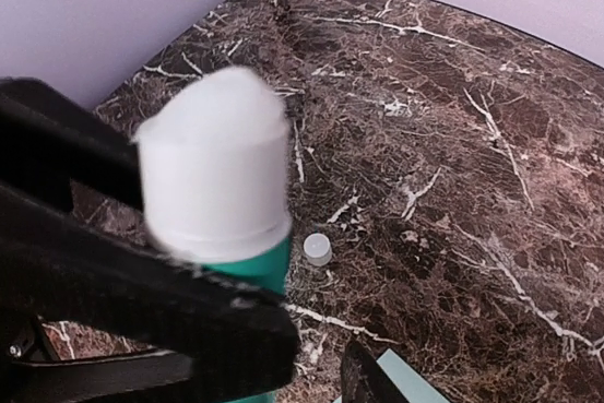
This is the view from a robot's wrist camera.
Is the white-and-teal plastic glue stick at (213, 149) positioned less than 10 centimetres from the arm's fingertips? (Y/N) Y
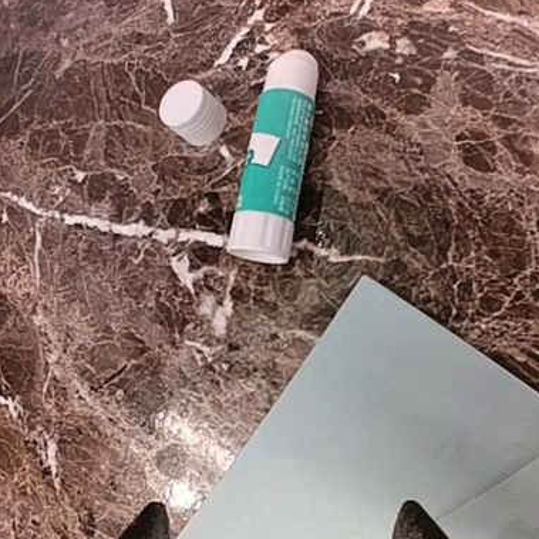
Is the cap at (194, 113) positioned less than 20 centimetres from the arm's fingertips? (Y/N) Y
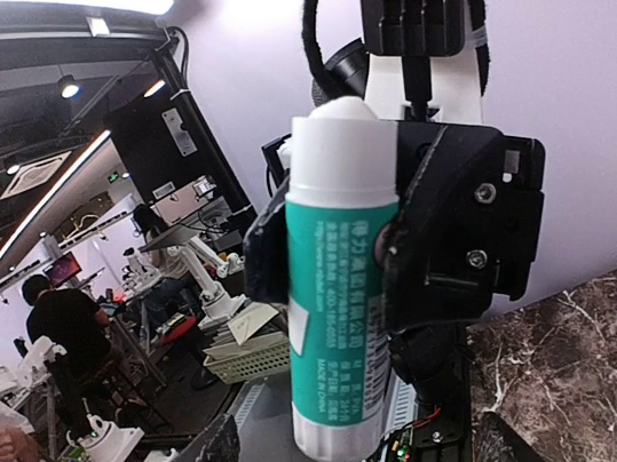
Is the teal-green label at (339, 355) positioned less than 1 centimetre from the arm's fingertips? (Y/N) N
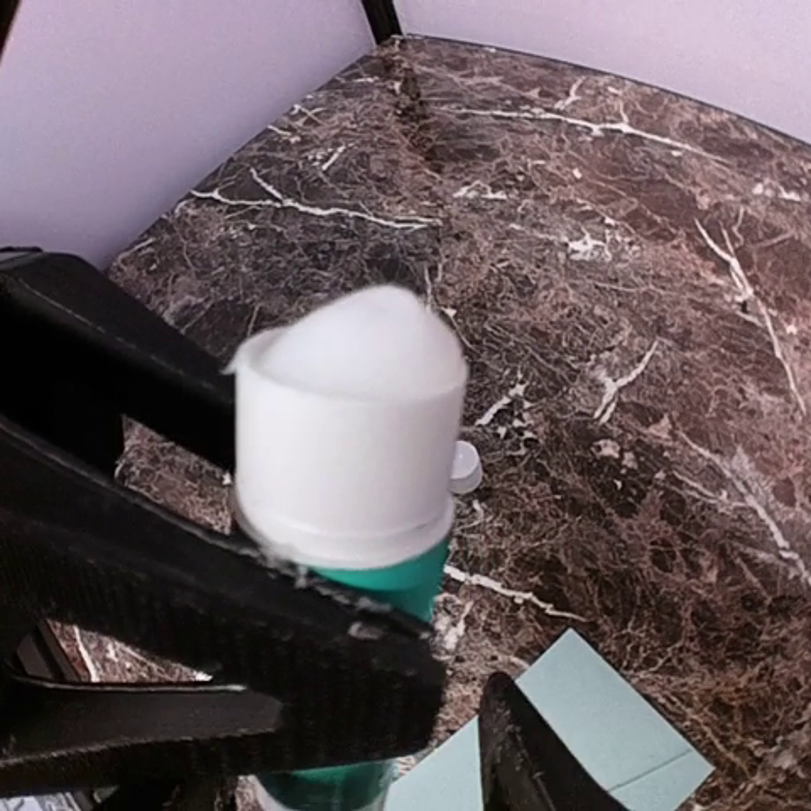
Is the white-and-teal plastic glue stick at (350, 392) positioned less than 10 centimetres from the arm's fingertips? (Y/N) Y
